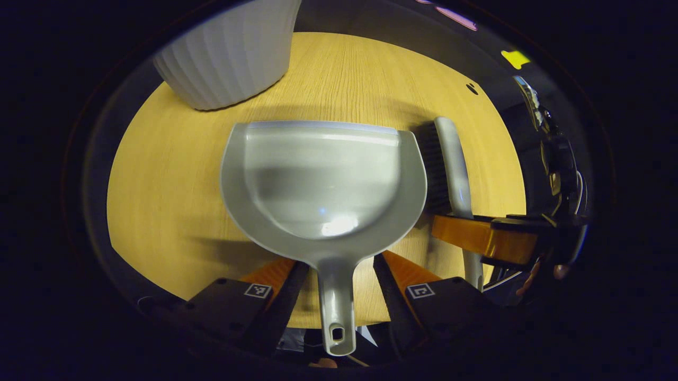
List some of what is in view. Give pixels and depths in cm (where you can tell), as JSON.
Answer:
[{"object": "table", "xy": [158, 175]}, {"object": "dustpan", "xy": [323, 180], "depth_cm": 15.1}, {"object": "ribbed white bin", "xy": [228, 52]}, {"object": "broom", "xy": [449, 164]}]

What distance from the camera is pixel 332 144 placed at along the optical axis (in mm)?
152

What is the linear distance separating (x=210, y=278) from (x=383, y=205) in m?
0.211

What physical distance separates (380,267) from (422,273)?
0.115ft

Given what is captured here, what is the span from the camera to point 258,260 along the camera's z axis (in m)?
0.138

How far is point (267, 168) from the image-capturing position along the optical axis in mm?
143

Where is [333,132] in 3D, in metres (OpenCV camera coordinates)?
(-0.004, -0.066, 0.149)

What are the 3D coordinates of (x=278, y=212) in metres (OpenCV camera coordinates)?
(-0.053, 0.019, 0.143)

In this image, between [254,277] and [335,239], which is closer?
[254,277]

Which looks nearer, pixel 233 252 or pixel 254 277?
pixel 254 277

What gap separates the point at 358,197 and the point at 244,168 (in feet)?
0.363

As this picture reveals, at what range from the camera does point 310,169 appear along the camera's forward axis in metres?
0.150

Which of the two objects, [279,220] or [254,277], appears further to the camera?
[279,220]

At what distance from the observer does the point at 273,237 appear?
0.403 ft

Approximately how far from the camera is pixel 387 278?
0.320 ft

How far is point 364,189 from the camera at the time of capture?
156 mm

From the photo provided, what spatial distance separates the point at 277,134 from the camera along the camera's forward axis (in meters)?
0.143

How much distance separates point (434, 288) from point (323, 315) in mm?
75
